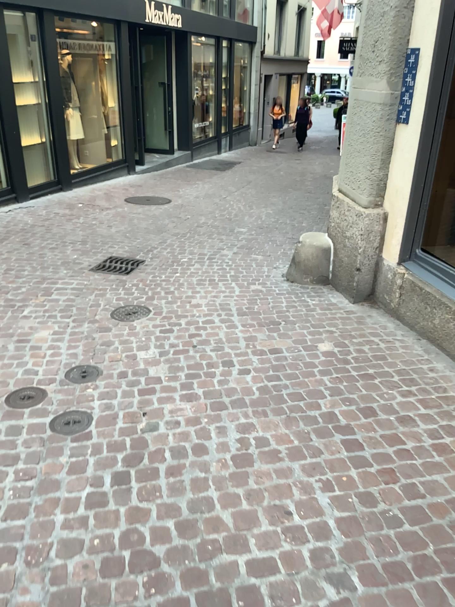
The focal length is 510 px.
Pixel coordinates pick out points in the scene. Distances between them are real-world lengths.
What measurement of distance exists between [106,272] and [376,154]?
2.49 metres

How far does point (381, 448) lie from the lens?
227cm

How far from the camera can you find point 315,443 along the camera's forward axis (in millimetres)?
2305

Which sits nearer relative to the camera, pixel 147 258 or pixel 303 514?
pixel 303 514

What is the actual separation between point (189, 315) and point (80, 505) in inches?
73.8

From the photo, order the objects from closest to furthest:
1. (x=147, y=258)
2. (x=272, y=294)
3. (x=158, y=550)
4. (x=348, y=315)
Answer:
(x=158, y=550), (x=348, y=315), (x=272, y=294), (x=147, y=258)

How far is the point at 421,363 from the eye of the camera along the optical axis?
3.00 meters

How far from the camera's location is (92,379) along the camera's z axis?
9.34ft

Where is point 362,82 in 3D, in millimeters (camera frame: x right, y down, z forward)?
(961, -1509, 3588)

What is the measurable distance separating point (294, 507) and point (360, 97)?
9.44ft

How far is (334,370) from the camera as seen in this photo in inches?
116

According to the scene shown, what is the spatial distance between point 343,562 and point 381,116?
111 inches

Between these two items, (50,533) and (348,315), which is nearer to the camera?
(50,533)

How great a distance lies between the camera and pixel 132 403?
8.61ft

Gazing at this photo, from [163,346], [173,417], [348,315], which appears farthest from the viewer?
[348,315]

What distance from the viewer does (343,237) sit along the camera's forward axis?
4.02 m

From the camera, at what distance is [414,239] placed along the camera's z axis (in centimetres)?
345

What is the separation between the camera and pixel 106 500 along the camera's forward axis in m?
1.98

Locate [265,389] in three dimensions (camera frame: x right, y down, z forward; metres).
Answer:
(0.21, 0.50, 2.76)

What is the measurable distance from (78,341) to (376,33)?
2.81m

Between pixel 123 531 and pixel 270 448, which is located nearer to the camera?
pixel 123 531

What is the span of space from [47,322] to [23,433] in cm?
130

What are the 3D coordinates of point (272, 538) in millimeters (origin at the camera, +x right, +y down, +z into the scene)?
(163, 857, 1805)
